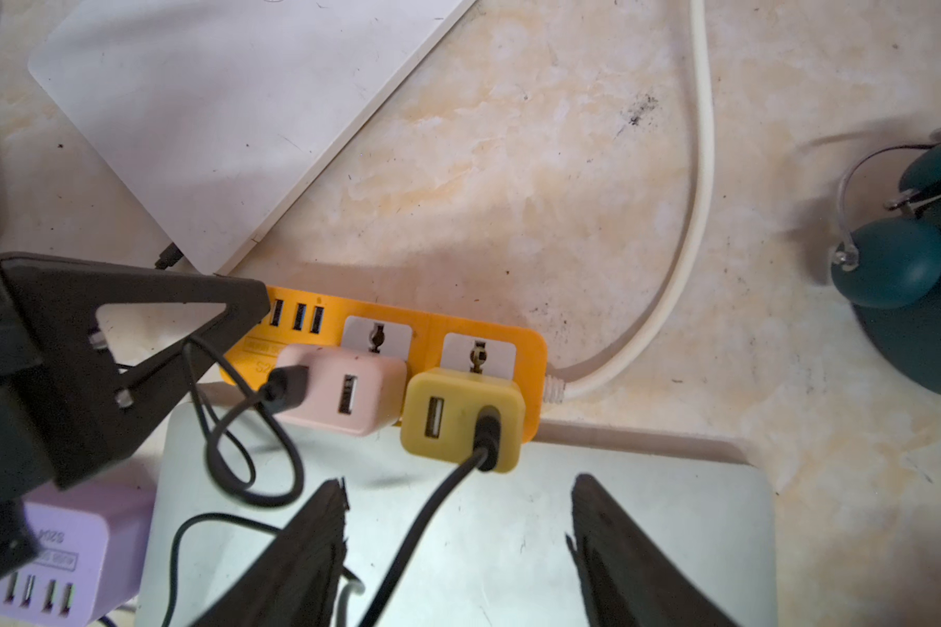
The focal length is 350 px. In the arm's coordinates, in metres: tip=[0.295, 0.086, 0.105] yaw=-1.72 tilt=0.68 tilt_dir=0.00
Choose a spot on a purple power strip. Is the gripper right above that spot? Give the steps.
Purple power strip: pixel (89, 523)
Where the gripper would land: (475, 450)
Offset right in the picture ~ -0.187 m
Offset up in the picture ~ -0.031 m
Picture right, in the arm's axes = (cos(yaw), sin(yaw)) = (cos(-1.72), sin(-1.72)) = (-0.149, -0.989)
Picture up, in the arm's axes = (-sin(yaw), cos(yaw)) = (0.989, -0.149)
Move = offset right * picture right + offset up * picture up = -0.187 * (-0.149, -0.989) + (-0.031) * (0.989, -0.149) = (-0.003, 0.190) m
New position = tip + move = (0.295, 0.086) + (-0.003, 0.190) = (0.292, 0.276) m
Length of the move = sqrt((-0.003)**2 + 0.190**2) = 0.190 m
Lined up (within 0.02 m)? 0.190 >= 0.02, so no
